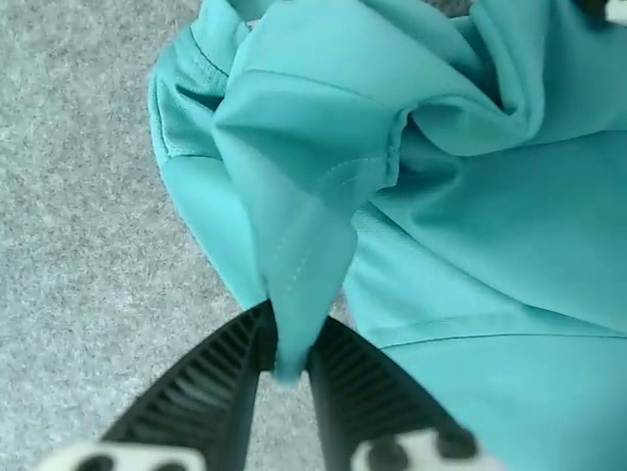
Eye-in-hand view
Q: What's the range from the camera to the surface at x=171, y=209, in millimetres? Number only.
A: 213
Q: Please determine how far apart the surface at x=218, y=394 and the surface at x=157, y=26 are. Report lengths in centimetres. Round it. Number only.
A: 17
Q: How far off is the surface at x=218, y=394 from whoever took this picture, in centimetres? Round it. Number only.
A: 9
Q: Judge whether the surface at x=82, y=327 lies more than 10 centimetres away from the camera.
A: yes
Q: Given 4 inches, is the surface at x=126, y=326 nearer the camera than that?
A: no
